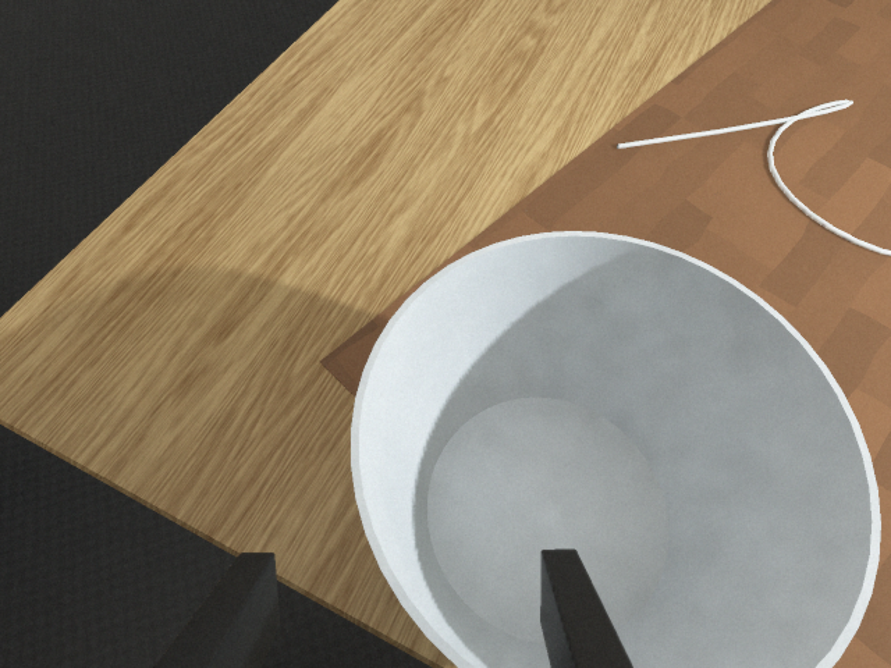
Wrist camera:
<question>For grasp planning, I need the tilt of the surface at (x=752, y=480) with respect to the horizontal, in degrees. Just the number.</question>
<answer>79</answer>
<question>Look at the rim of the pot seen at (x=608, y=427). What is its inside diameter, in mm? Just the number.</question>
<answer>148</answer>
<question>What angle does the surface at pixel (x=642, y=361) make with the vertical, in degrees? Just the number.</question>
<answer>13</answer>
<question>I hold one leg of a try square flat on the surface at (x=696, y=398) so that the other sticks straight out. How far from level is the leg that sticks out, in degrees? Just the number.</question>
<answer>12</answer>
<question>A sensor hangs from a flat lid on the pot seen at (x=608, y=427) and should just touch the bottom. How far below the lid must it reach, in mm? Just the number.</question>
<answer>101</answer>
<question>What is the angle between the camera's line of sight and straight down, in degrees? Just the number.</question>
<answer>31</answer>
